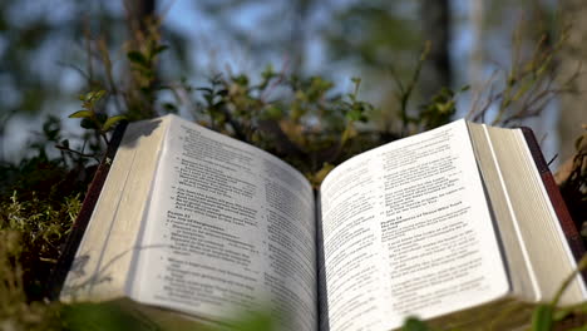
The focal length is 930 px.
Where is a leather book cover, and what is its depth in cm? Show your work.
Pixel: (84, 216)
Opposite edges: (49, 297), (123, 122)
Span in the image = √((123 - 49)² + (297 - 122)²) = 190 px
True span ≈ 17.5 cm
Depth = focal length · true span / span in the image = 930 · 17.5 / 190 = 85.7 cm
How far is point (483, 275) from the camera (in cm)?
80.5
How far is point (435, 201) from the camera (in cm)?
89.7
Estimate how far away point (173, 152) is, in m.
0.94
